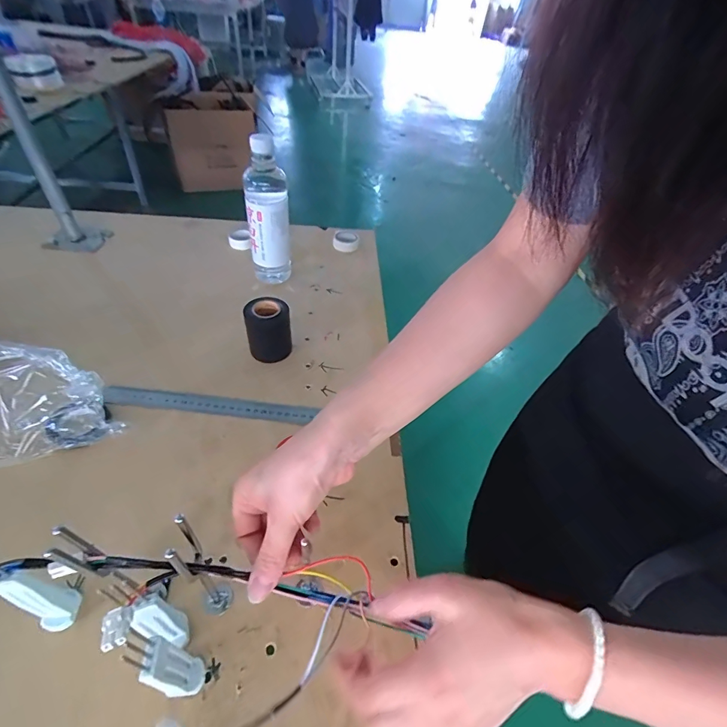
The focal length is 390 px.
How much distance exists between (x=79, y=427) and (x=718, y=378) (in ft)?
1.80

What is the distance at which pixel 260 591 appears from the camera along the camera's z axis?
0.897ft

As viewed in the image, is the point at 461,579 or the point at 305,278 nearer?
the point at 461,579

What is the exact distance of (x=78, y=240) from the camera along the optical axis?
0.73 metres

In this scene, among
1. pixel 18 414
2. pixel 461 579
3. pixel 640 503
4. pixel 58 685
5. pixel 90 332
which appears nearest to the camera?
pixel 461 579

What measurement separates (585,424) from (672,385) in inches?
12.28

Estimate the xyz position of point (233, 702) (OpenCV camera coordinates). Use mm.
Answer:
(-101, 263, 302)

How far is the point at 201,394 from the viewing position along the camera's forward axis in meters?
0.51

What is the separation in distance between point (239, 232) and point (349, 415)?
0.64 m

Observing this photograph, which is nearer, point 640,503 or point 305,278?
point 640,503

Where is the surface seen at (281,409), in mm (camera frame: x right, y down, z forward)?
(-104, 59, 496)

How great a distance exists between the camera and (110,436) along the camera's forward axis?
43.7 cm

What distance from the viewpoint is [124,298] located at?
68.4 centimetres

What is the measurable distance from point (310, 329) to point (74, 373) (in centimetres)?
30.8

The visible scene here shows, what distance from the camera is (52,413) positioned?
42.2 centimetres

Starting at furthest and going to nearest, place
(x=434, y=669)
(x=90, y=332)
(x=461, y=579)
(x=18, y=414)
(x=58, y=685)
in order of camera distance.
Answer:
(x=90, y=332) → (x=18, y=414) → (x=58, y=685) → (x=461, y=579) → (x=434, y=669)

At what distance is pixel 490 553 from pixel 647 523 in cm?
18.2

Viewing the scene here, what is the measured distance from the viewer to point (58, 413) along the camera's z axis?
42.3 cm

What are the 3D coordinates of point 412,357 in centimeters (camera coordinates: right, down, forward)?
(3.9, -0.5, 31.1)

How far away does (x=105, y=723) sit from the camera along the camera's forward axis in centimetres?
28.7

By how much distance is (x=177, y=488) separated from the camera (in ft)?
1.39

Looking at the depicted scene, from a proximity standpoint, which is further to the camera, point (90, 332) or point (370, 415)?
point (90, 332)

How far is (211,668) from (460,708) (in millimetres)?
205
